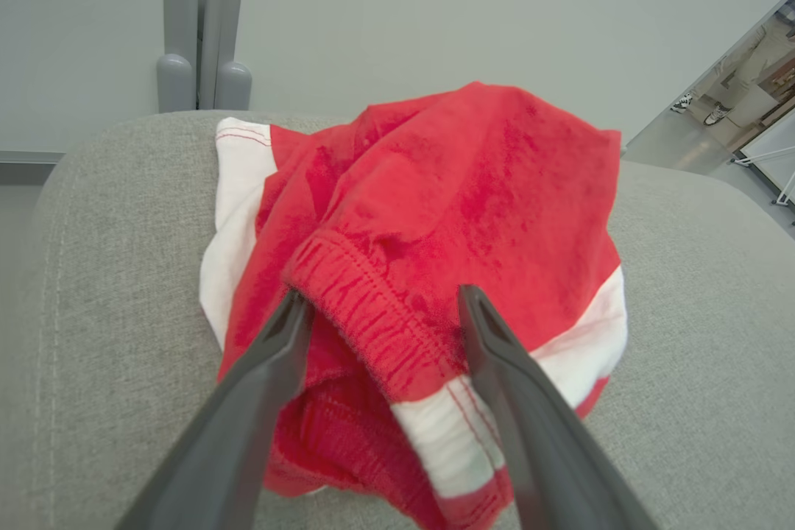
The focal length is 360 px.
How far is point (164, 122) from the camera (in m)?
0.220
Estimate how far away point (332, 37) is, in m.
0.463
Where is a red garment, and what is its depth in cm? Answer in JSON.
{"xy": [439, 196], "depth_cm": 11.4}
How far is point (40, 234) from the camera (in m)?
0.176
